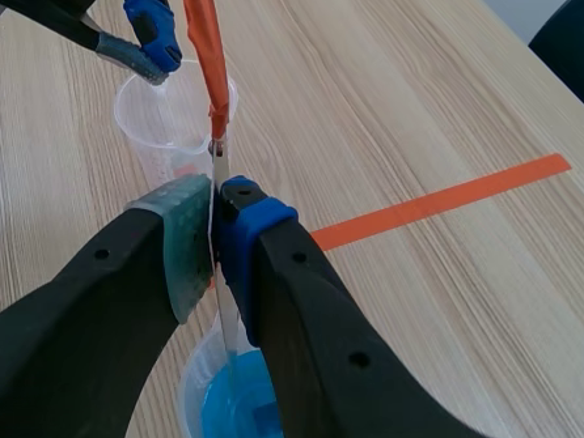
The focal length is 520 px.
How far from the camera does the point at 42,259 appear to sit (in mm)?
412

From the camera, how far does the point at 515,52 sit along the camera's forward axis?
547 mm

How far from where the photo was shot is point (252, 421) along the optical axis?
0.340 meters

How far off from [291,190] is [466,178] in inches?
6.14

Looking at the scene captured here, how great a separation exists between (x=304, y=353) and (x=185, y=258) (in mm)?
48

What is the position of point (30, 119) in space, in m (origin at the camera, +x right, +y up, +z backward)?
(-0.260, 0.099, -0.489)

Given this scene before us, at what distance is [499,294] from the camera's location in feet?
1.328

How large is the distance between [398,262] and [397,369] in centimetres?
35.8

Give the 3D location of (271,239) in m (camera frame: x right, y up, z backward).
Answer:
(-0.004, -0.004, -0.096)

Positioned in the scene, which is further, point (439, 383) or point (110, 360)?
point (439, 383)

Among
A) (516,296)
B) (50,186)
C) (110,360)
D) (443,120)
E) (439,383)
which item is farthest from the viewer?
(443,120)

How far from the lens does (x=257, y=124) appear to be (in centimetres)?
49.2

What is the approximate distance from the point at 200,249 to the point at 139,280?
30 mm

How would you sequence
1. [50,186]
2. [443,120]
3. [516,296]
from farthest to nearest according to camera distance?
[443,120]
[50,186]
[516,296]

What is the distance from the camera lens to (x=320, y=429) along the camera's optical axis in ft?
0.219

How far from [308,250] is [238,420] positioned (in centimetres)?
27.9

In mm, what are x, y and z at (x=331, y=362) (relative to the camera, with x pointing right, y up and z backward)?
(5, -18, -67)

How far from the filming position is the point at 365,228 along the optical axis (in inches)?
17.00

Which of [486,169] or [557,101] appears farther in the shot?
[557,101]

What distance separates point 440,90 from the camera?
518mm

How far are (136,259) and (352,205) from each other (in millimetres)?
364

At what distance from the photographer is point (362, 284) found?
16.05 inches

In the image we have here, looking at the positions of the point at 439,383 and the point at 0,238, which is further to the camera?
the point at 0,238
